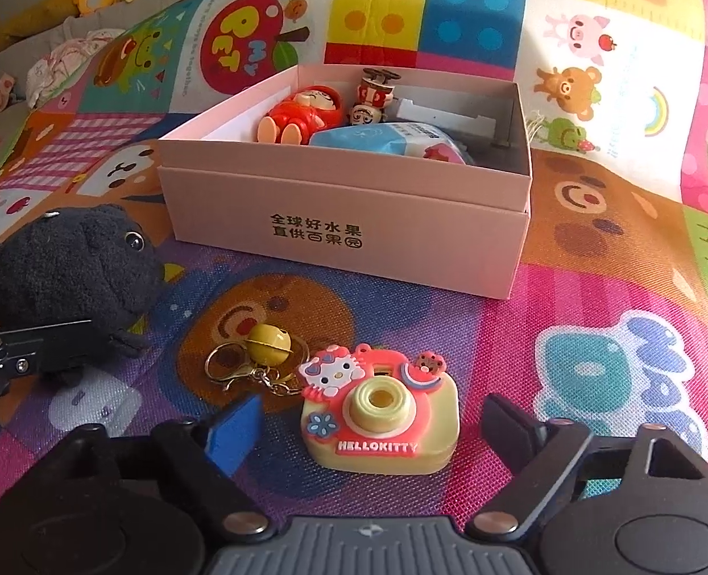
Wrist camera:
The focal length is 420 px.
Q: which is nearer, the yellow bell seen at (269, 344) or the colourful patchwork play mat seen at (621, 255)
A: The yellow bell.
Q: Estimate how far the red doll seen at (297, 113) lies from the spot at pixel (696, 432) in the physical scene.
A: Roughly 318 mm.
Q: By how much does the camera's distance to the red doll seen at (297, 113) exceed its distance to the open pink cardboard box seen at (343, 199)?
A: Roughly 104 mm.
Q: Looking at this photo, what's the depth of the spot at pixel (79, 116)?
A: Roughly 497 mm.
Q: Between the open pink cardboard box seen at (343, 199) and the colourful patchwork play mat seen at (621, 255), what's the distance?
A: Roughly 176 mm.
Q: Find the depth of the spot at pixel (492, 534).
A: Roughly 52 mm.
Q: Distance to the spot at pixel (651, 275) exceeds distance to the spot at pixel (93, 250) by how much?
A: Roughly 64 mm.
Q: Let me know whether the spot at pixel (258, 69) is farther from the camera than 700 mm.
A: No.
